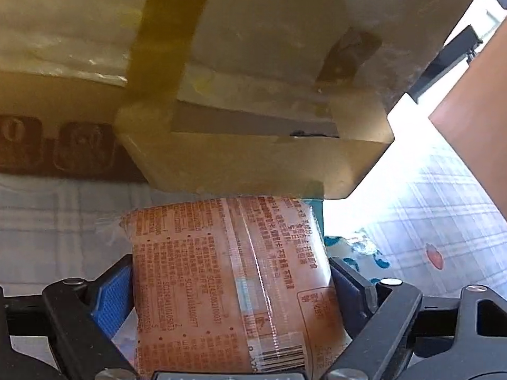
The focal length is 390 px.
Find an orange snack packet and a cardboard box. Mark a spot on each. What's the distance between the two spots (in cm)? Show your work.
Orange snack packet: pixel (233, 288), depth: about 11.9 cm
Cardboard box: pixel (28, 108), depth: about 19.1 cm
Offset in the image plane: about 13.0 cm
Depth offset = 19.1 - 11.9 = 7.2 cm
Total distance = sqrt(offset in the image plane^2 + depth offset^2) = sqrt(13.0^2 + 7.2^2) = 14.9 cm
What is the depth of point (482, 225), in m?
0.427
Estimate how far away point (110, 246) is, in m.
0.227
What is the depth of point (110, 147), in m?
0.230
